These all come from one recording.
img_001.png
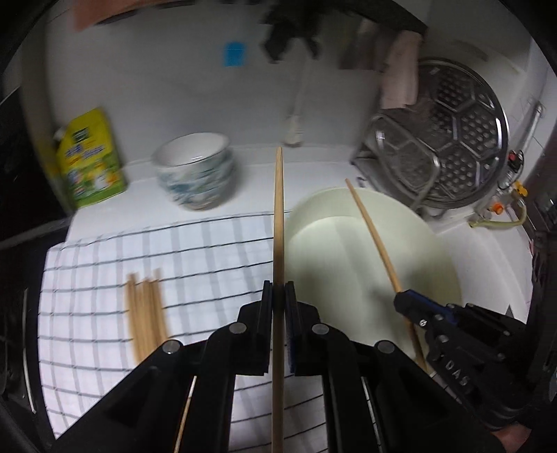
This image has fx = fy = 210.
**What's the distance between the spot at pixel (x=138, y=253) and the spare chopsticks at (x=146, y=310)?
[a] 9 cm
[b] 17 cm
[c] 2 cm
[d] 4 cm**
a

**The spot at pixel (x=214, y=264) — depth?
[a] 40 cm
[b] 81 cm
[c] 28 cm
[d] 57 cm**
c

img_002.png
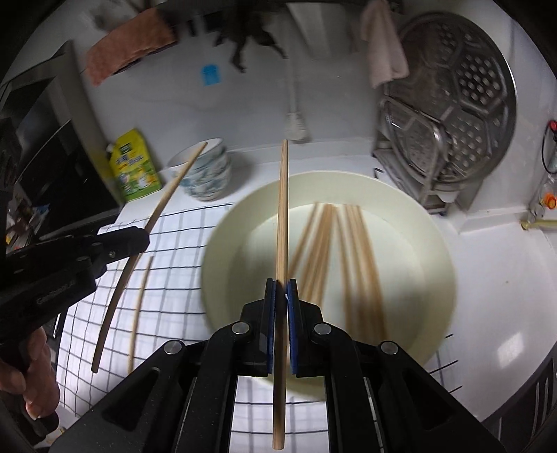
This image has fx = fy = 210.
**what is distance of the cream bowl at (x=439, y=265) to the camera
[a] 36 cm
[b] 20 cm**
b

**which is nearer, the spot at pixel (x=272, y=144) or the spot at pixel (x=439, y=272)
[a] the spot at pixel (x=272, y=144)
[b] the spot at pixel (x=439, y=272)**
b

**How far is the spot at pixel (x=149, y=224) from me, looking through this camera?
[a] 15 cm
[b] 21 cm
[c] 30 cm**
a

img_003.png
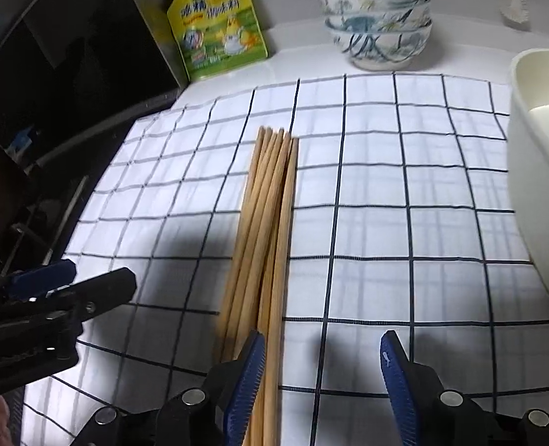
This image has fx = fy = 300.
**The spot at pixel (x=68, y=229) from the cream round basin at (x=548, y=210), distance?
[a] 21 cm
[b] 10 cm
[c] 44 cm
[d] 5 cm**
c

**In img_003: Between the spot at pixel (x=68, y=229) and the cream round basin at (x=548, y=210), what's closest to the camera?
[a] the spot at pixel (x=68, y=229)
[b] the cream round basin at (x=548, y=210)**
b

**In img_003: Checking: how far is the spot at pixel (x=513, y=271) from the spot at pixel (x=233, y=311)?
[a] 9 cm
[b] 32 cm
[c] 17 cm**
c

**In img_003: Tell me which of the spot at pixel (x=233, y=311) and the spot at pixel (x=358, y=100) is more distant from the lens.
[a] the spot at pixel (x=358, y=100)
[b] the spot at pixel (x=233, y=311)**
a

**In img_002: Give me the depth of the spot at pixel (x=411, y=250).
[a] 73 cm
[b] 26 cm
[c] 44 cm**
b

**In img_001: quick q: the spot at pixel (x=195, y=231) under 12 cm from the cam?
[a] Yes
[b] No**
b

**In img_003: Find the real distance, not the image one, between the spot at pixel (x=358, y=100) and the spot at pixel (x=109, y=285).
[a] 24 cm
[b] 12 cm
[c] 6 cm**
a

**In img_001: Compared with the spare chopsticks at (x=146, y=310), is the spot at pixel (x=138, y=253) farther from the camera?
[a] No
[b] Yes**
b

